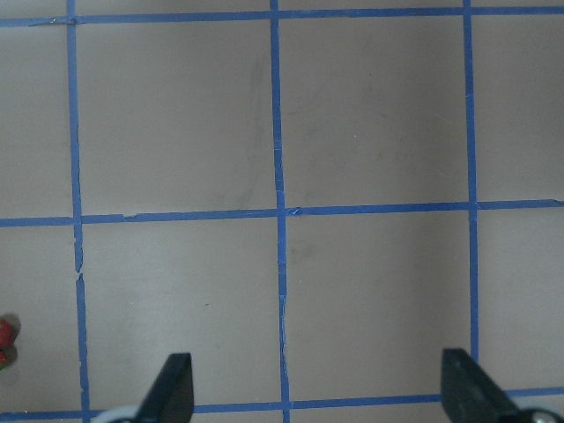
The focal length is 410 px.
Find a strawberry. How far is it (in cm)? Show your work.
Position in the image: (6, 337)
Edges: (6, 322), (6, 347)
Size in the image = 347 - 322 = 25 px
Actual size ≈ 2.9 cm
Depth = focal length · actual size / size in the image = 410 · 2.9 / 25 = 47.6 cm
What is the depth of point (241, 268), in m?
0.49
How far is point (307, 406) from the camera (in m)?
0.50
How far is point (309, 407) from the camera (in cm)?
49.8
